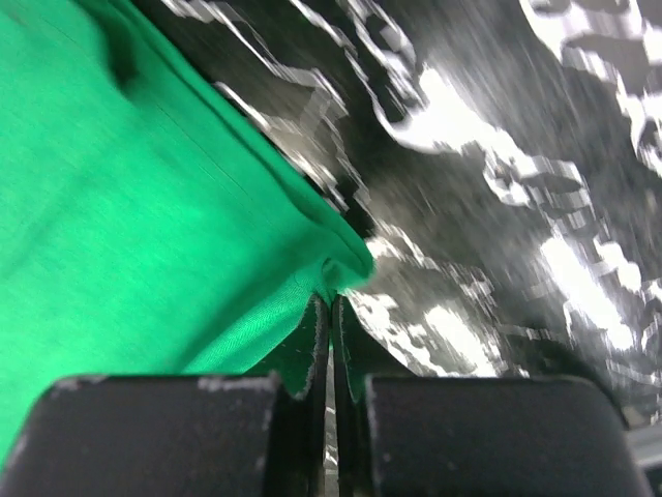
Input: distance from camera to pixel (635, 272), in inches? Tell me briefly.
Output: Pixel (635, 272) has a depth from the camera of 7.0in.
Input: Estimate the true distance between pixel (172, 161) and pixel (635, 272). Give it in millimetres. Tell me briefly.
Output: The distance separating pixel (172, 161) and pixel (635, 272) is roughly 204mm.
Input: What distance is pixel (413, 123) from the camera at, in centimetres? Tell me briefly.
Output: The z-distance from the camera to pixel (413, 123) is 14.7cm.
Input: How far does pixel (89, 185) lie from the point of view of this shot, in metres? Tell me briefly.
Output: Measured from the camera, pixel (89, 185) is 0.167m away.
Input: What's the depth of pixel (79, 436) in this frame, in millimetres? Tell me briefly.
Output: From the viewpoint of this photo, pixel (79, 436) is 31mm away.
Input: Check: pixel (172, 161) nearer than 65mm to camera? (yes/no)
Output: no
